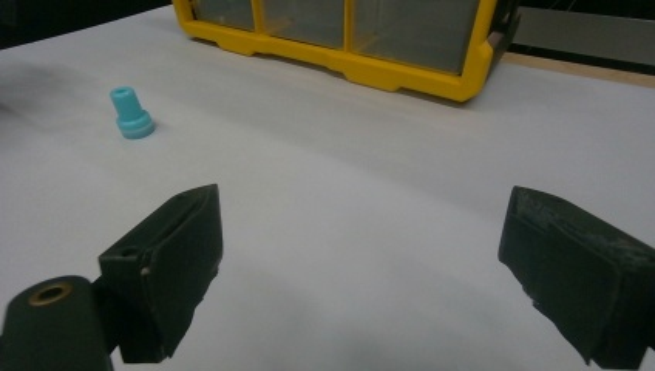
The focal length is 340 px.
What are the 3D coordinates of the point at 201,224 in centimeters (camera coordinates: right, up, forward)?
(-3.0, -0.9, 8.0)

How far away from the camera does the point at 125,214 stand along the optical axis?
214 mm

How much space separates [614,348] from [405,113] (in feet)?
0.834

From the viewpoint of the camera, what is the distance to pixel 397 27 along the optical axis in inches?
11.79

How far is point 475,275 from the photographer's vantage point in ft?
0.573

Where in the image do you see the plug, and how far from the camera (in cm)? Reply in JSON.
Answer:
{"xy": [128, 113], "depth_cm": 26.6}

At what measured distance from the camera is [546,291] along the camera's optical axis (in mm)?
78

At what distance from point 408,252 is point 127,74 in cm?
36.9

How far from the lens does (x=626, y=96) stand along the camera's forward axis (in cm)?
31.2

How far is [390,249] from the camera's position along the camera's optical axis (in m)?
0.189

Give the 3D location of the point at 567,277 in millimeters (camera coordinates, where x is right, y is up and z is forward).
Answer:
(52, -20, 72)

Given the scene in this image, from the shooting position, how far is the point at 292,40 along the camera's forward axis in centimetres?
37.5

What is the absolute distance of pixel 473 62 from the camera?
273 millimetres

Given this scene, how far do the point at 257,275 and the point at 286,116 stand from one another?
0.535ft

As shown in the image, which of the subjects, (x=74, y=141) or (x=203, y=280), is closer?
(x=203, y=280)

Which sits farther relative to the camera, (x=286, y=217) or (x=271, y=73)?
(x=271, y=73)

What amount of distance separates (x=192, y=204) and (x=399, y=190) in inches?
6.50

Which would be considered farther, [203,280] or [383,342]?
[383,342]
